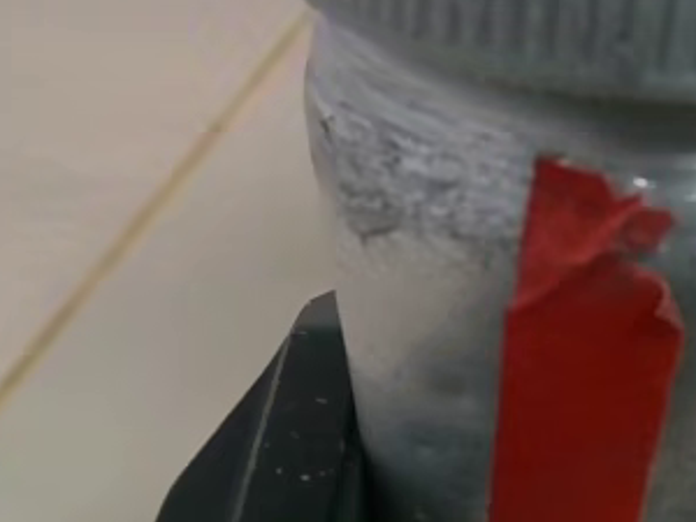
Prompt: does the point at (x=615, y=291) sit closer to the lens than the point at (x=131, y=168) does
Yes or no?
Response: yes

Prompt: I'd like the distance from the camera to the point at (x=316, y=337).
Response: 75 mm

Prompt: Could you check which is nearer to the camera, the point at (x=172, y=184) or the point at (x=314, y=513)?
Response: the point at (x=314, y=513)

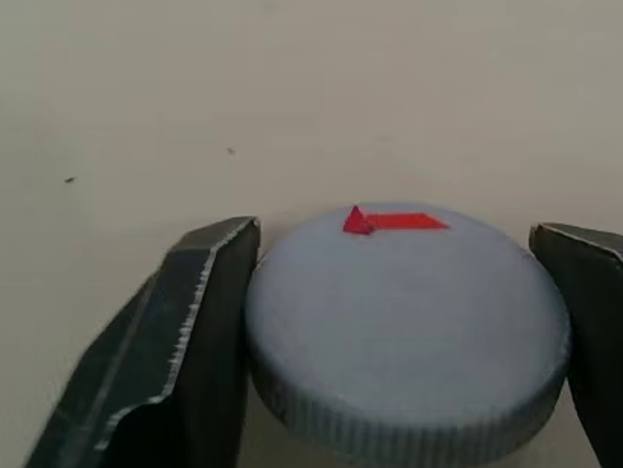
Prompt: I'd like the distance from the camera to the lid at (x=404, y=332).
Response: 80 mm

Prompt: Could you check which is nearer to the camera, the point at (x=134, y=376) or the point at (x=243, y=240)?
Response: the point at (x=134, y=376)

